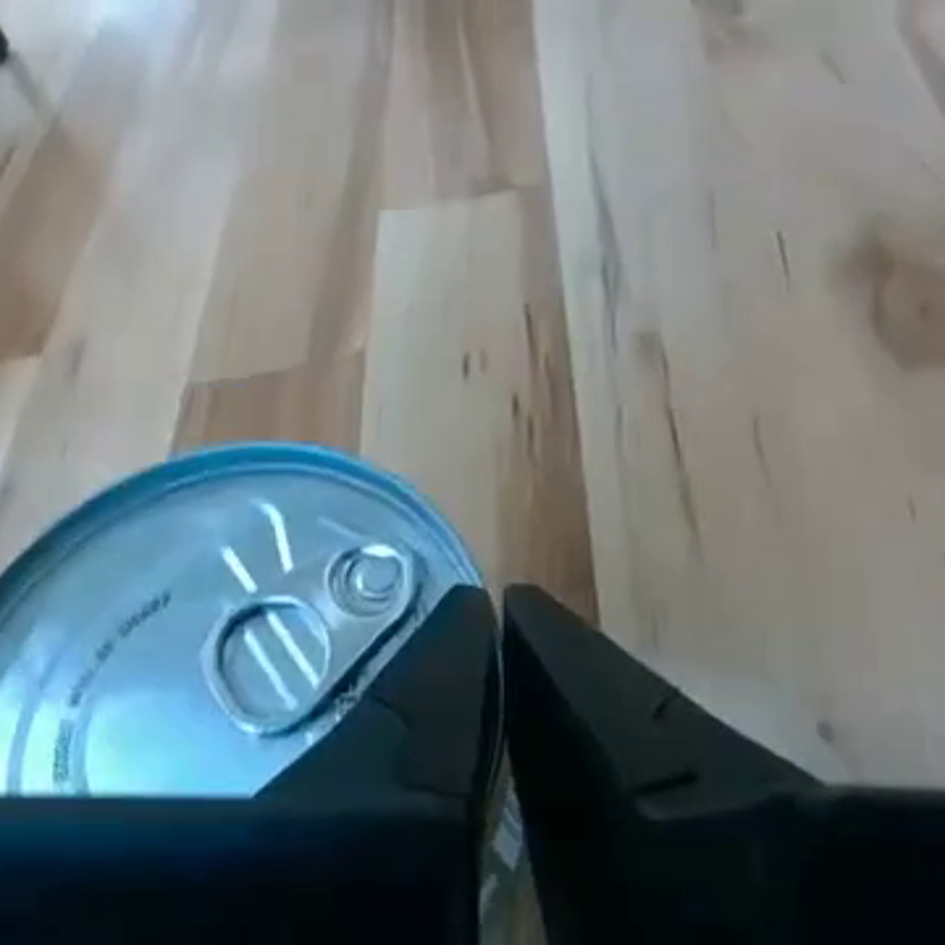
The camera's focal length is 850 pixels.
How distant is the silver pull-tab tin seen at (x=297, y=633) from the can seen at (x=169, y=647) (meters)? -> The distance is about 0.02 m.
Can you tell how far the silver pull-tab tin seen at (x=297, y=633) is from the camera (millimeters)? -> Around 119 mm.
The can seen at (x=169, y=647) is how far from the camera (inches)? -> Its depth is about 5 in.
